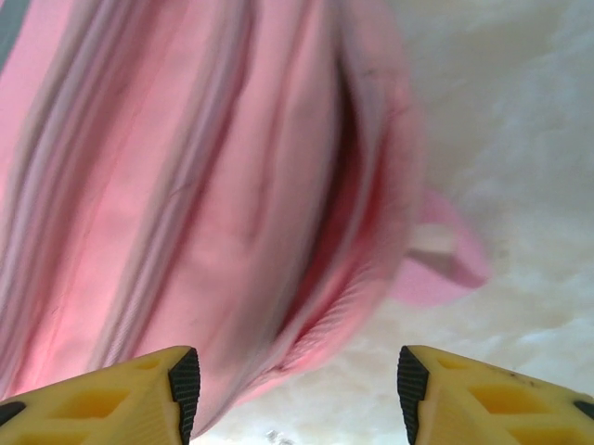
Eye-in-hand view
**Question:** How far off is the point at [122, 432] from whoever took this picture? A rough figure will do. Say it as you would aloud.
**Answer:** fifty-seven millimetres

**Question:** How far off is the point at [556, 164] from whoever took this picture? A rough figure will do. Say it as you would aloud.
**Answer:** one hundred ninety millimetres

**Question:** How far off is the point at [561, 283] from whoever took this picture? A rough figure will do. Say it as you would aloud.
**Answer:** one hundred eighty-five millimetres

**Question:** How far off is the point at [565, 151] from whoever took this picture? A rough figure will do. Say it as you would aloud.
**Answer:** one hundred ninety millimetres

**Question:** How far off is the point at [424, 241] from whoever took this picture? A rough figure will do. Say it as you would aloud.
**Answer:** two hundred three millimetres

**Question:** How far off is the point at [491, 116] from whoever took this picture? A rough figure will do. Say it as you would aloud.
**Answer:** two hundred millimetres

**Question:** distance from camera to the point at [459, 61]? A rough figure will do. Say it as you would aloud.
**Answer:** two hundred seven millimetres

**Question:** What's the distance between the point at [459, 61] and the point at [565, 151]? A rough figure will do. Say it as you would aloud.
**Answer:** seventy-five millimetres

